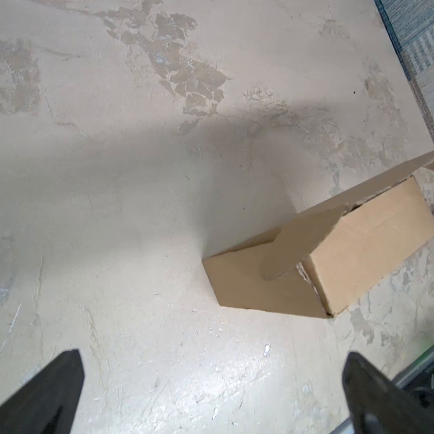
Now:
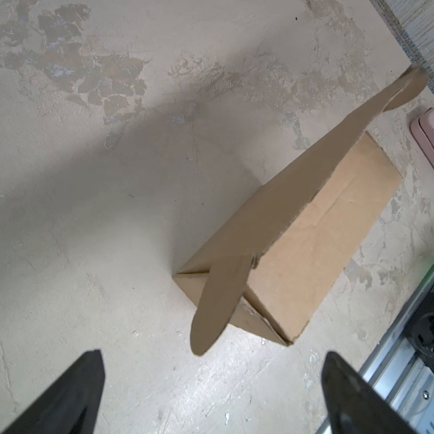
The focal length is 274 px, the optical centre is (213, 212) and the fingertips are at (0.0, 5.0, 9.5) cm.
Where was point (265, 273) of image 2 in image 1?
[323, 250]
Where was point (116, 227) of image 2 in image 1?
[167, 198]
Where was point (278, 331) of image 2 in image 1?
[323, 302]
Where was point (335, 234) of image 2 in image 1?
[380, 248]
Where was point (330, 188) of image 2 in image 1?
[381, 209]
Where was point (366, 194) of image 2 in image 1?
[408, 229]
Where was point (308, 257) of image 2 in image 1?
[356, 254]
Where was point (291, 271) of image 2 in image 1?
[342, 259]
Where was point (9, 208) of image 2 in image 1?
[87, 147]
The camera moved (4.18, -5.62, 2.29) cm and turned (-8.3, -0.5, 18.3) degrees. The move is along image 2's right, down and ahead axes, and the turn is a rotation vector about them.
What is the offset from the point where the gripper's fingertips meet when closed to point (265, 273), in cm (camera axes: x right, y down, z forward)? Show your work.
Same point in image 1: (323, 250)
Lens distortion: small
Without the rotation = (323, 250) rotated by (8.3, 0.5, -18.3) degrees = (326, 174)
Disparity in y = 174 - 273 = -99 px
Pixels from centre = 174 - 212 = -38 px
Depth = (focal length * move down - pixels from centre * move ahead) / disparity = (274 * (-5.62) - (-38) * 2.29) / (-99) = (-1539.88 - (-87.02)) / (-99) = -1452.86 / (-99) = 14.7 cm
Right of the camera ~ 2.8 cm
Down from the camera ~ 3.1 cm
Offset = (right, down, depth) - fingertips = (2.8, 3.1, 14.7) - (0.0, 5.0, 9.5) = (2.8, -1.9, 5.2) cm
Would closing now pinch that exact spot? no
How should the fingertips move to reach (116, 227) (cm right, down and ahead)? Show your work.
Same point in image 1: (167, 198)
Lens distortion: small
Without the rotation = (167, 198) rotated by (8.3, 0.5, -18.3) degrees = (160, 173)
Disparity in y = 173 - 227 = -54 px
Pixels from centre = 173 - 212 = -39 px
Depth = (focal length * move down - pixels from centre * move ahead) / disparity = (274 * (-5.62) - (-39) * 2.29) / (-54) = (-1539.88 - (-89.31)) / (-54) = -1450.57 / (-54) = 26.9 cm
Right of the camera = (x - centre x) * depth / focal length = (116 - 213) * 26.9 / 274 = -9.5 cm
Down from the camera = (y - centre y) * depth / focal length = (227 - 212) * 26.9 / 274 = 1.5 cm
Offset = (right, down, depth) - fingertips = (-9.5, 1.5, 26.9) - (0.0, 5.0, 9.5) = (-9.5, -3.5, 17.4) cm
Would closing now pinch that exact spot? no
